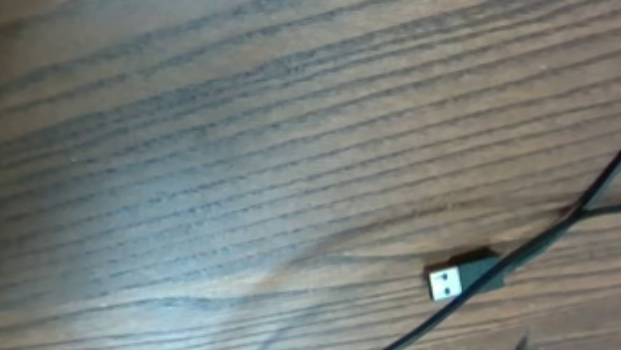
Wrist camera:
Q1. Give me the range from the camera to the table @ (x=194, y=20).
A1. That's 17 cm.

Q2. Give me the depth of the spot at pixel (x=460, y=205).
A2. The camera is 24 cm from the spot at pixel (x=460, y=205).

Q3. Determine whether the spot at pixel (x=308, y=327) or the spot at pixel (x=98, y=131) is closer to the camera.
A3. It looks like the spot at pixel (x=98, y=131) is nearer.

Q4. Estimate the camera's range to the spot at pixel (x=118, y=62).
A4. 17 cm or so.

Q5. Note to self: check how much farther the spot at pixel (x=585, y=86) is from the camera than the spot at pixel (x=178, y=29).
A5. by 6 cm

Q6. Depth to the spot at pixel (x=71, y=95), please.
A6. Somewhere near 17 cm.

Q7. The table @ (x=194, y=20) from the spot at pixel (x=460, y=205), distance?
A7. 13 cm

